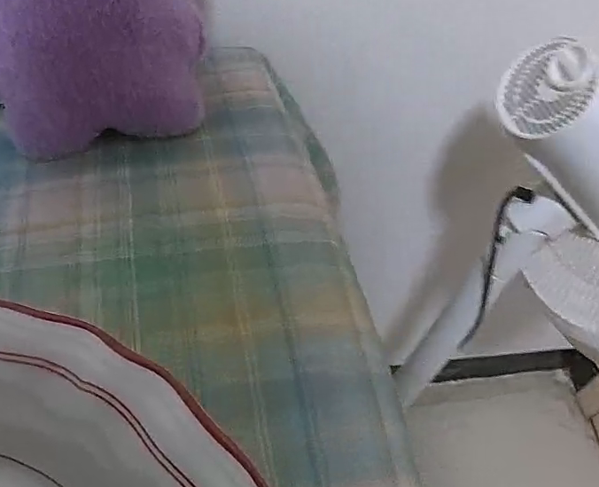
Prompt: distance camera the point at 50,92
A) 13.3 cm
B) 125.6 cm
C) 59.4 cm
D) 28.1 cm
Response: D)

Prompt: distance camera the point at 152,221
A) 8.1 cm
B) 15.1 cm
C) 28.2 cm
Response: C)

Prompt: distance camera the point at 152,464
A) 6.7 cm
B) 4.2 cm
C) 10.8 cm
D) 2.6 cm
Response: C)

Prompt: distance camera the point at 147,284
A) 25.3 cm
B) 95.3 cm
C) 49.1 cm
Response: A)

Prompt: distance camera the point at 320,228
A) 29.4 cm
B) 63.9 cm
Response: A)

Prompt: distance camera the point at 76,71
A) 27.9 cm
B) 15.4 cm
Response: A)

